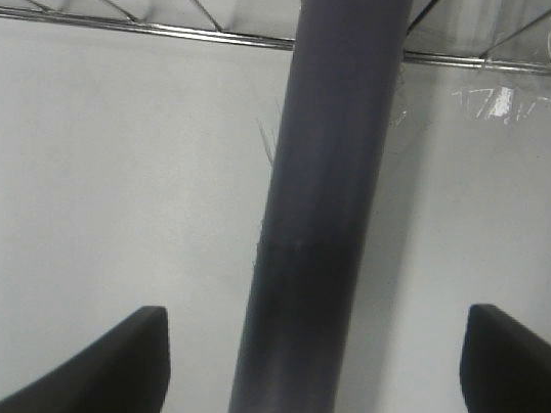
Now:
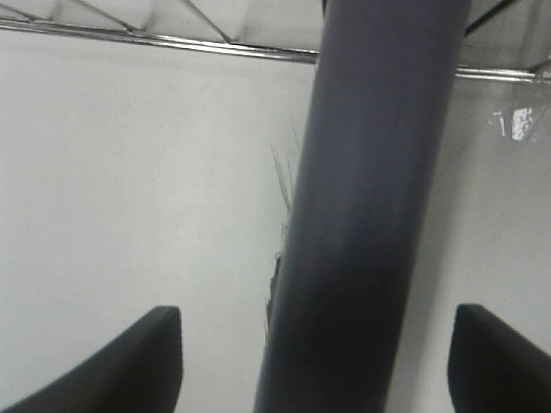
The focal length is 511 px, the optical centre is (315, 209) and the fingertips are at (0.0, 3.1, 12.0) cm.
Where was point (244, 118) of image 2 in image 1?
[233, 99]
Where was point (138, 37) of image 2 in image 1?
[140, 26]
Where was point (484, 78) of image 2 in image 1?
[442, 63]
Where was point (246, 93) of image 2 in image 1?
[235, 79]
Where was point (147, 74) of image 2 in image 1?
[147, 59]
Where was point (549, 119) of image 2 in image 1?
[499, 100]
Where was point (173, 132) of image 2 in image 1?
[169, 114]
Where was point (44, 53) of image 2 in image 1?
[54, 40]
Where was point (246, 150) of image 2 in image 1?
[235, 128]
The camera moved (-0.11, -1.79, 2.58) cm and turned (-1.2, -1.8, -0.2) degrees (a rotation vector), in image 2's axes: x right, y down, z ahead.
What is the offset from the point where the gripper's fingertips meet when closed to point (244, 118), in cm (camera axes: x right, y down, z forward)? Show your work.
Match in image 1: (233, 99)
Lens distortion: small
Without the rotation = (233, 99) rotated by (1.2, 1.8, 0.2) degrees = (249, 88)
Parallax in y = 88 − 118 = -30 px
Pixels from centre = 88 − 209 = -121 px
Depth = (focal length × move down − pixels from centre × move ahead) / parallax = (511 × (-1.79) − (-121) × 2.58) / (-30) = (-914.69 − (-312.18)) / (-30) = -602.51 / (-30) = 20.1 cm
Right of the camera = (x − centre x) × depth / focal length = (244 − 315) × 20.1 / 511 = -2.8 cm
Down from the camera = (y − centre y) × depth / focal length = (118 − 209) × 20.1 / 511 = -3.6 cm
From the fingertips = (right, down, depth) − fingertips = (-2.8, -3.6, 20.1) − (0.0, 3.1, 12.0) = (-2.8, -6.7, 8.1) cm
Between the fingers? no
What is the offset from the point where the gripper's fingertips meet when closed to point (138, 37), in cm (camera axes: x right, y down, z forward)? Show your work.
Match in image 1: (140, 26)
Lens distortion: small
Without the rotation = (140, 26) rotated by (1.2, 1.8, 0.2) degrees = (157, 15)
Parallax in y = 15 − 37 = -22 px
Pixels from centre = 15 − 209 = -194 px
Depth = (focal length × move down − pixels from centre × move ahead) / parallax = (511 × (-1.79) − (-194) × 2.58) / (-22) = (-914.69 − (-500.52)) / (-22) = -414.17 / (-22) = 18.8 cm
Right of the camera = (x − centre x) × depth / focal length = (138 − 315) × 18.8 / 511 = -6.5 cm
Down from the camera = (y − centre y) × depth / focal length = (37 − 209) × 18.8 / 511 = -6.3 cm
From the fingertips = (right, down, depth) − fingertips = (-6.5, -6.3, 18.8) − (0.0, 3.1, 12.0) = (-6.5, -9.4, 6.8) cm
Between the fingers? no
